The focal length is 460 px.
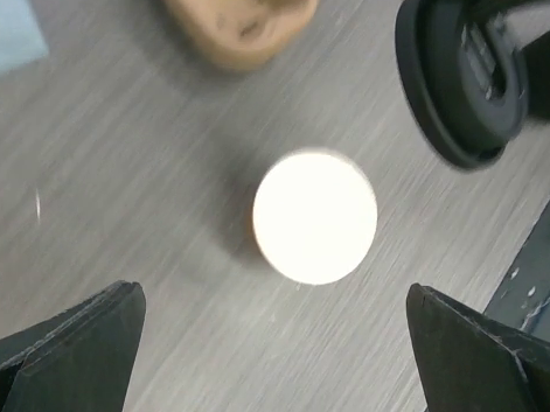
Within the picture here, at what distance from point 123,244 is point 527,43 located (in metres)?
0.47

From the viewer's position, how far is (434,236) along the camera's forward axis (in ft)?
1.45

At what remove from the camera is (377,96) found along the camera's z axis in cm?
44.1

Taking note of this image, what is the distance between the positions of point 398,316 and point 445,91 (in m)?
0.28

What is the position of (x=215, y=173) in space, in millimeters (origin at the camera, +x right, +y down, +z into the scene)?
(-50, -27, 389)

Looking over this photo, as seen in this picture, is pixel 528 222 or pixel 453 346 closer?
pixel 453 346

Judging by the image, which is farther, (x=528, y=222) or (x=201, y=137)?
(x=528, y=222)

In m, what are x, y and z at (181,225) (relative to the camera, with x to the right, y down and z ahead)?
(-0.076, 0.017, 0.376)

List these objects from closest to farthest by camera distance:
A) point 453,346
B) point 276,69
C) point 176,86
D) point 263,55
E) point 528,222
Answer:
1. point 453,346
2. point 263,55
3. point 176,86
4. point 276,69
5. point 528,222

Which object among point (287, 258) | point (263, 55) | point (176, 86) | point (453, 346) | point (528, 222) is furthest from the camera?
point (528, 222)

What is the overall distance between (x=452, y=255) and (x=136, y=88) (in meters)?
0.33

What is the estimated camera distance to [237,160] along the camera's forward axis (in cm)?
39.6

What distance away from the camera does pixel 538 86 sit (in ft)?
1.48

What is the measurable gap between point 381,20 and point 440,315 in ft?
1.30

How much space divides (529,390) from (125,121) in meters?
0.35

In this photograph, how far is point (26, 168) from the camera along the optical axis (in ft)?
1.15

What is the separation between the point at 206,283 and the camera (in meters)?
0.38

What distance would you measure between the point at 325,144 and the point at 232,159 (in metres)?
0.09

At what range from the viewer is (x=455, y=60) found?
185 mm

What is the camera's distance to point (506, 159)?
47.6 centimetres

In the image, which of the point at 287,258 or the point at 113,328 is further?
the point at 287,258

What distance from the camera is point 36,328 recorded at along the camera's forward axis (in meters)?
0.10

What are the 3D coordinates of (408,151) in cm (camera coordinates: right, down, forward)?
(12.8, -5.3, 44.4)
